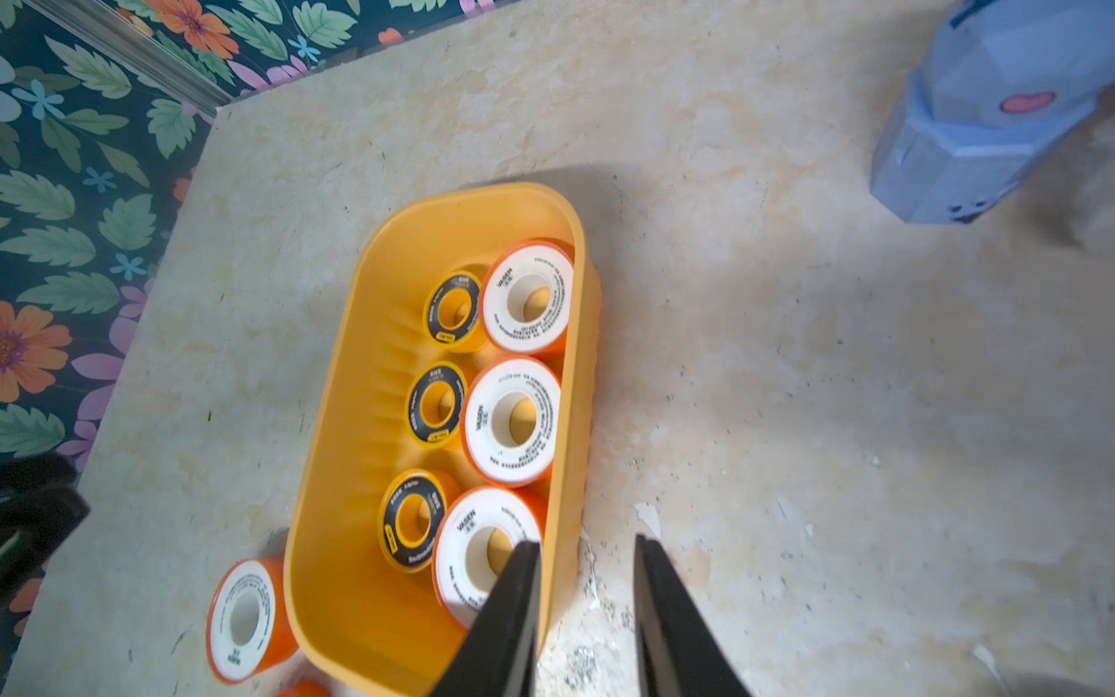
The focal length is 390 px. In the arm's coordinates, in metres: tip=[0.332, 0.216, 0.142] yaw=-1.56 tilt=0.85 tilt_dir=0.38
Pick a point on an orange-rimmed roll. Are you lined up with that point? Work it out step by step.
Orange-rimmed roll: pixel (528, 281)
Going straight down, the gripper lands at: (664, 516)
Error right in the image ≈ -0.073 m
Error up in the image ≈ 0.128 m
Image right, in the arm's axes = (cos(yaw), sin(yaw)) = (cos(-1.56), sin(-1.56)) = (0.011, -1.000)
Image up, in the arm's axes = (-sin(yaw), cos(yaw)) = (1.000, 0.011)
Move = error right × image right + error up × image up = -0.073 × (0.011, -1.000) + 0.128 × (1.000, 0.011) = (0.127, 0.074) m
New position = tip + move = (0.332, 0.216) + (0.127, 0.074) = (0.459, 0.290) m
Length of the move = √(0.127² + 0.074²) = 0.147 m
Lined up (within 0.02 m)? 0.147 ≥ 0.02, so no
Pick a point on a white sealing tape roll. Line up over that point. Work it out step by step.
White sealing tape roll: pixel (509, 446)
Going straight down, the gripper lands at: (664, 516)
Error right in the image ≈ -0.084 m
Error up in the image ≈ 0.034 m
Image right, in the arm's axes = (cos(yaw), sin(yaw)) = (cos(-1.56), sin(-1.56)) = (0.011, -1.000)
Image up, in the arm's axes = (-sin(yaw), cos(yaw)) = (1.000, 0.011)
Move = error right × image right + error up × image up = -0.084 × (0.011, -1.000) + 0.034 × (1.000, 0.011) = (0.033, 0.084) m
New position = tip + move = (0.332, 0.216) + (0.033, 0.084) = (0.365, 0.300) m
Length of the move = √(0.033² + 0.084²) = 0.090 m
Lined up before the move (within 0.02 m)? 0.090 ≥ 0.02, so no
